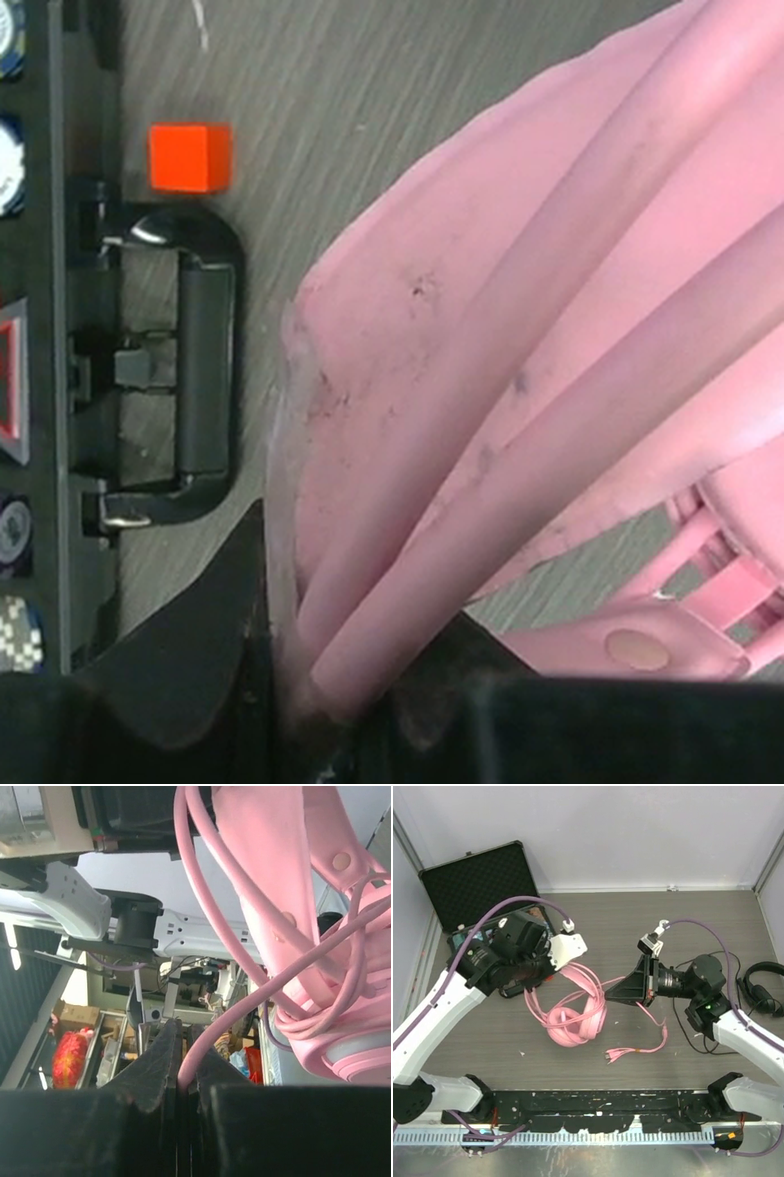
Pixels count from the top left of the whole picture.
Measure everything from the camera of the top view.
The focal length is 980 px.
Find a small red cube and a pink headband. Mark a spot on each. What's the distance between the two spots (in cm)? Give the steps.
Small red cube: pixel (188, 154), depth ≈ 38.3 cm
Pink headband: pixel (640, 236), depth ≈ 9.0 cm
Difference in the image plane ≈ 11.7 cm
Depth difference = 38.3 - 9.0 = 29.3 cm
Distance = √(difference in the image plane² + depth difference²) = √(11.7² + 29.3²) = 31.5 cm
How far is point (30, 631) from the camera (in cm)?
43.1
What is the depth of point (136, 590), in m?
0.474
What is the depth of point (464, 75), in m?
0.365
